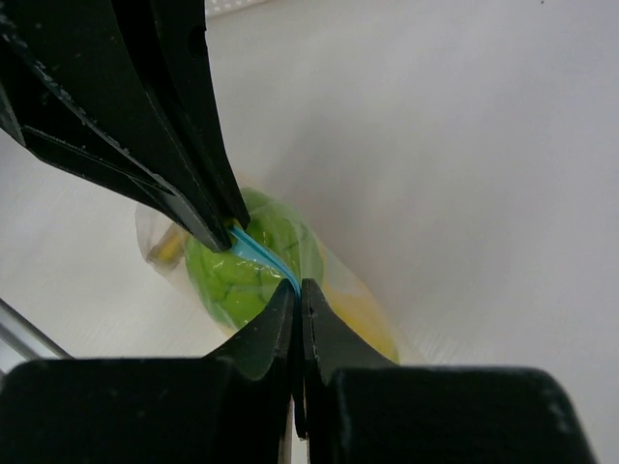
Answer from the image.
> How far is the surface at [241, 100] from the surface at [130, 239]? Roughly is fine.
168 millimetres
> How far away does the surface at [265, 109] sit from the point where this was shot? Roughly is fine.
361 millimetres
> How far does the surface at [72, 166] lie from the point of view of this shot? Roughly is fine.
136 millimetres
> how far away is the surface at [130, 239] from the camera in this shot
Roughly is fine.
348 millimetres
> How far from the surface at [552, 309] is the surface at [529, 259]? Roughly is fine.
43 millimetres
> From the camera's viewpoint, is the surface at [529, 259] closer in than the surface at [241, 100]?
yes
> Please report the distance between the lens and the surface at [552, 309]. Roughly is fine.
303 millimetres
